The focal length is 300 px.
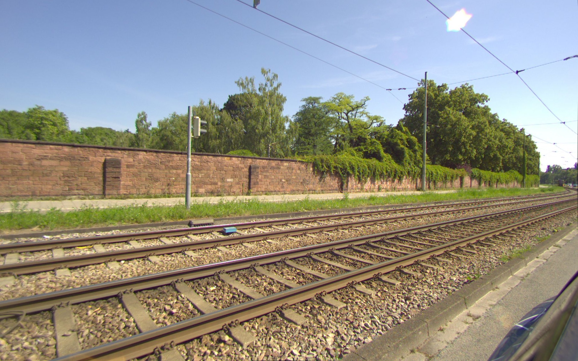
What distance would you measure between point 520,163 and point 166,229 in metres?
92.3

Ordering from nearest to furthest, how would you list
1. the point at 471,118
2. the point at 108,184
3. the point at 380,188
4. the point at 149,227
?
the point at 149,227
the point at 108,184
the point at 380,188
the point at 471,118

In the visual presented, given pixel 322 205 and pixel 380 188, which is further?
pixel 380 188

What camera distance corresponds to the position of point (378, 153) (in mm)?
25263

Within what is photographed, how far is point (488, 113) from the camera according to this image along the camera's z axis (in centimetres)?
5196

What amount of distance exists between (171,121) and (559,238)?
2380 inches

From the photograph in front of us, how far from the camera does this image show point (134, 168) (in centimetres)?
1277

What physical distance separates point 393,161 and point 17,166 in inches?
984

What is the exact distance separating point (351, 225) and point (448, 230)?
287 centimetres

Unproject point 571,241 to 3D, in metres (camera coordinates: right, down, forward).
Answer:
(7.35, 1.59, 7.67)

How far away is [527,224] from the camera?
10302 mm

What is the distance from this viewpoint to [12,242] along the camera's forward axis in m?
5.85

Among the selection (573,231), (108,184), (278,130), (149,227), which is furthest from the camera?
(278,130)

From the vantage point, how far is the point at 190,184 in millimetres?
14367

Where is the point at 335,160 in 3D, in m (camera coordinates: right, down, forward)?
(3.44, -1.11, 20.57)

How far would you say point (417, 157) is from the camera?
2897 cm

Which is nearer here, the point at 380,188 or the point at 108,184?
the point at 108,184

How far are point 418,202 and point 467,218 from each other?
5.52 meters

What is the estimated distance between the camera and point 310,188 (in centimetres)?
1948

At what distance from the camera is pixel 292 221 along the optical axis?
378 inches

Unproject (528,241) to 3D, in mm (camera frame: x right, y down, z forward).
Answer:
(6066, 1548, 7447)

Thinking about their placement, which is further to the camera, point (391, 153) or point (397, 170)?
point (391, 153)

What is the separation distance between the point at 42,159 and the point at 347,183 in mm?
17184
